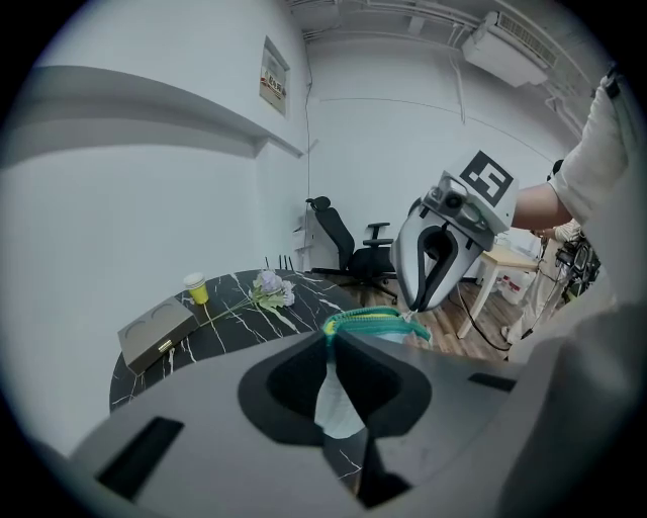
**Tell me the distance between the camera and the point at 262,158. [m]**
0.93

**Depth of the point at 340,174 from the viewer in m?**
1.56

**What's the range from the camera to the point at 361,118 in m?**
1.27

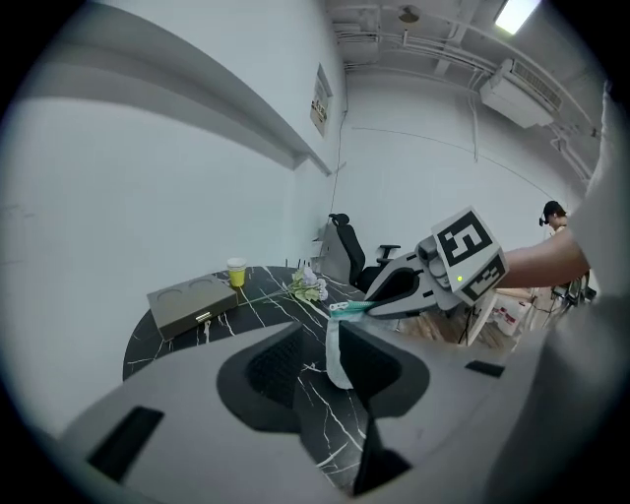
**Tell me the distance between the camera and the point at 350,253. [m]**
1.46

**Depth of the point at 267,372 from the viewer in m?**
0.07

**What's the range from the camera to the point at 219,194 in m?**
0.55

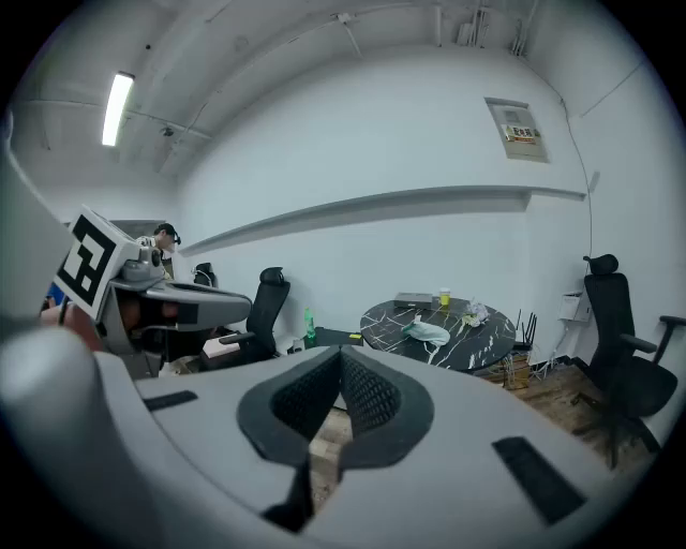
**Tell me the distance between the camera and the point at 456,253. [m]**
1.03

**Depth of the point at 291,213 from the viewer in m?**
1.33

**What's the range from the camera to the point at 363,316 in m?**
0.92

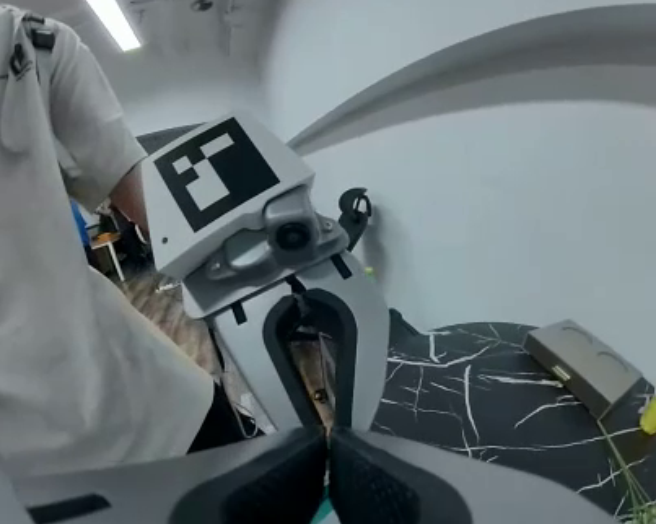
**Tell me the distance between the camera and the point at 311,407. [m]**
0.11

**Depth of the point at 269,371 from the viewer in m?**
0.12

**What's the range from the camera to the point at 191,334 in m?**
2.05

